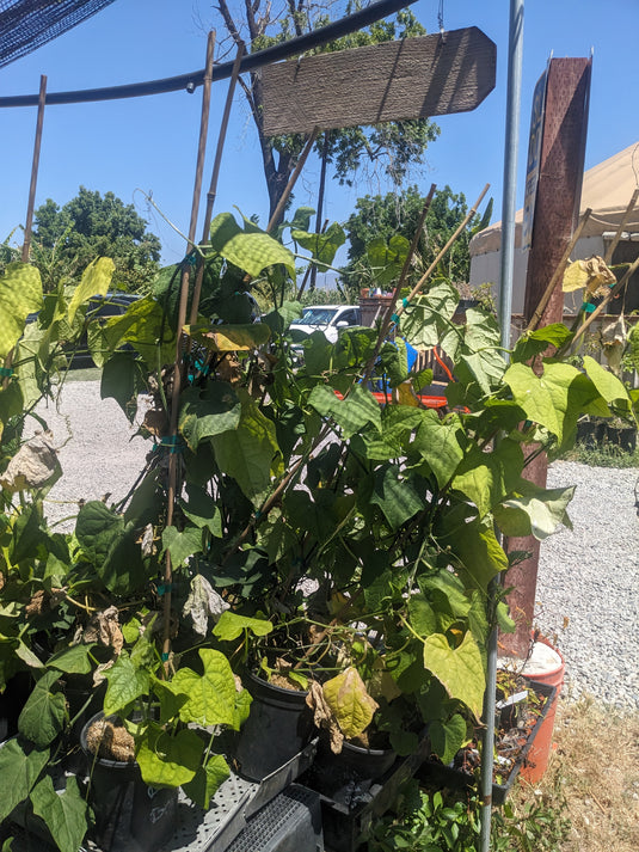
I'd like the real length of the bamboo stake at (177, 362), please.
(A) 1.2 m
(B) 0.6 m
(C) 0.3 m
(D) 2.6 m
A

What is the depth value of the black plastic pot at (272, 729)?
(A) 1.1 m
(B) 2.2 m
B

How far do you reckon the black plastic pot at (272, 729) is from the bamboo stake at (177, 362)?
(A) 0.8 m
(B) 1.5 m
A

